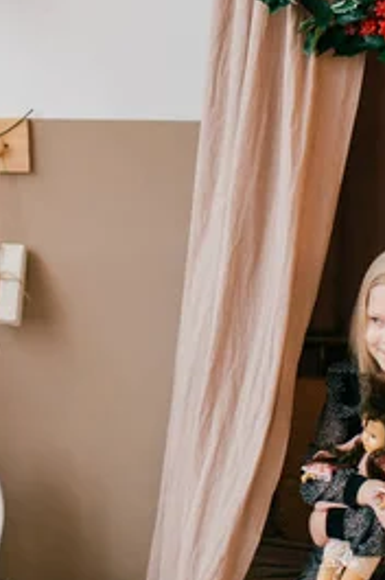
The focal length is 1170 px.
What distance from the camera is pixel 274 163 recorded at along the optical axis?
7.53 feet

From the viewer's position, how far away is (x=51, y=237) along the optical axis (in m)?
2.88

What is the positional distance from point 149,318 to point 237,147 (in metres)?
0.74

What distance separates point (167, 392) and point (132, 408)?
0.32 ft

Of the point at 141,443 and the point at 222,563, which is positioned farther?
the point at 141,443

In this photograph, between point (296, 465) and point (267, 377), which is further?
point (296, 465)

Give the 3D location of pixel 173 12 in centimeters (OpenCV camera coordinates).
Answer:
(-4, -67, 277)

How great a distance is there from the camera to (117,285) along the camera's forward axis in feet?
9.51

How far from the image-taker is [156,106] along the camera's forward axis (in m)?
2.81

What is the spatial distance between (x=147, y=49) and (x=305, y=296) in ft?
2.78

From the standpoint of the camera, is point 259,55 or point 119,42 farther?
point 119,42

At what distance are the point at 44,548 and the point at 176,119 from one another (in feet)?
3.71

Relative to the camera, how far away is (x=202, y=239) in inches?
95.8

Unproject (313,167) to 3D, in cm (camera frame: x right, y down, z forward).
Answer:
(24, -24, 227)

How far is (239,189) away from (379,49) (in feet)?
1.25

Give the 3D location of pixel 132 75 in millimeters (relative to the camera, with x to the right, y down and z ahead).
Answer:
(-146, -520, 2803)

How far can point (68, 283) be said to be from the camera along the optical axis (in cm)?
290

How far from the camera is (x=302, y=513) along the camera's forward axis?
2729mm

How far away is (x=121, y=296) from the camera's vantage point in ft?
9.52

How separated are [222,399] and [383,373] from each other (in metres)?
0.33

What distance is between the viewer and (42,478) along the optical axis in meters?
2.99
